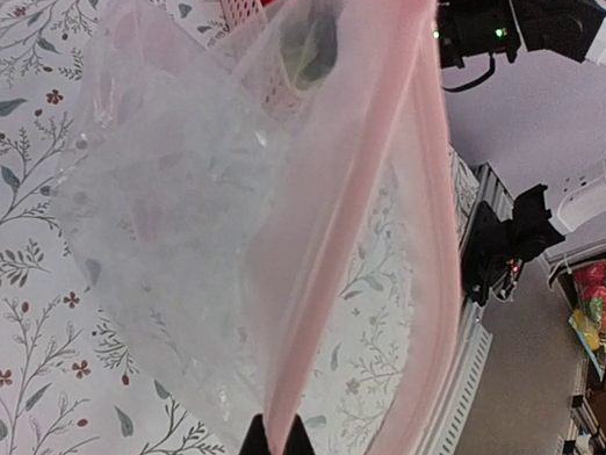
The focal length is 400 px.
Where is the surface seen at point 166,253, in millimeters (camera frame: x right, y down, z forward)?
(-107, 21, 297)

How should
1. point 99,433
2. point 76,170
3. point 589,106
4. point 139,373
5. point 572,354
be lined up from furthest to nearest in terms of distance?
point 572,354
point 589,106
point 76,170
point 139,373
point 99,433

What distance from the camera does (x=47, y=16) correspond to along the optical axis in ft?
1.071

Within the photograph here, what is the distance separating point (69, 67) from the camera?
326 mm

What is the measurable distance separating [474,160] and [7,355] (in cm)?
80.4

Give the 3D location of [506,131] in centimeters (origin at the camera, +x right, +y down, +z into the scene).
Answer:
(38.9, -18.0, 67.4)

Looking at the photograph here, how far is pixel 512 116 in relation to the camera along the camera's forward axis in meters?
0.648

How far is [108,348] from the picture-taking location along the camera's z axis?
10.73 inches

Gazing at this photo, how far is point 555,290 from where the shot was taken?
0.750 meters

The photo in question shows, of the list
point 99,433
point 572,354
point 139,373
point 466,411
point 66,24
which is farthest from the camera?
point 572,354

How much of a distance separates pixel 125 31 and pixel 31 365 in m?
0.344

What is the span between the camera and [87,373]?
0.257 m

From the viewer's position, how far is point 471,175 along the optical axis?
68.1 cm

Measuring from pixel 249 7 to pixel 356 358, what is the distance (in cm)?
40.7

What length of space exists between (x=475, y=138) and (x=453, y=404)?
49.6cm

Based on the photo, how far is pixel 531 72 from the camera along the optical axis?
0.574 meters

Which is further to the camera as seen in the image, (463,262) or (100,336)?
(463,262)

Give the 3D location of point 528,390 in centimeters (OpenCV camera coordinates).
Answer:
(39.5, 27.9, 57.3)

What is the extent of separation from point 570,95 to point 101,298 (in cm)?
75.1

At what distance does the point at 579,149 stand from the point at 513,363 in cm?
41.4

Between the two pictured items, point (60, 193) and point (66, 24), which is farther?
point (66, 24)

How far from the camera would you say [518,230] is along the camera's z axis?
0.514 metres
